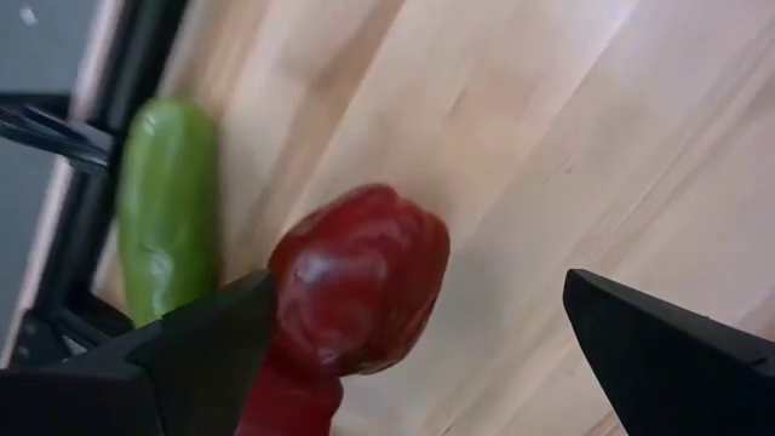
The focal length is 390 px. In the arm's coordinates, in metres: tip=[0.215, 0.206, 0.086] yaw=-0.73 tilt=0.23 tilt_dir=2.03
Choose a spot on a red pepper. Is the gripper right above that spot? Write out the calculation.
Red pepper: at (359, 259)
Spot straight below the gripper: (443, 234)
Error right in the picture ≈ -0.027 m
Error up in the picture ≈ -0.003 m
Picture right, in the arm's axes = (cos(yaw), sin(yaw)) = (cos(-0.73), sin(-0.73)) = (0.745, -0.667)
Picture up, in the arm's axes = (-sin(yaw), cos(yaw)) = (0.667, 0.745)
Move = error right × picture right + error up × picture up = -0.027 × (0.745, -0.667) + (-0.003) × (0.667, 0.745) = (-0.022, 0.016) m
New position = tip + move = (0.215, 0.206) + (-0.022, 0.016) = (0.193, 0.222) m
Distance to move = √((-0.022)² + 0.016²) = 0.027 m
Lined up (within 0.02 m)? 0.027 ≥ 0.02, so no
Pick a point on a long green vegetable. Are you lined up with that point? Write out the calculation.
Long green vegetable: at (167, 188)
Spot straight below the gripper: (443, 234)
Error right in the picture ≈ -0.132 m
Error up in the picture ≈ 0.014 m
Picture right, in the arm's axes = (cos(yaw), sin(yaw)) = (cos(-0.73), sin(-0.73)) = (0.745, -0.667)
Picture up, in the arm's axes = (-sin(yaw), cos(yaw)) = (0.667, 0.745)
Move = error right × picture right + error up × picture up = -0.132 × (0.745, -0.667) + 0.014 × (0.667, 0.745) = (-0.089, 0.098) m
New position = tip + move = (0.215, 0.206) + (-0.089, 0.098) = (0.126, 0.304) m
Distance to move = √((-0.089)² + 0.098²) = 0.132 m
Lined up (within 0.02 m)? 0.132 ≥ 0.02, so no
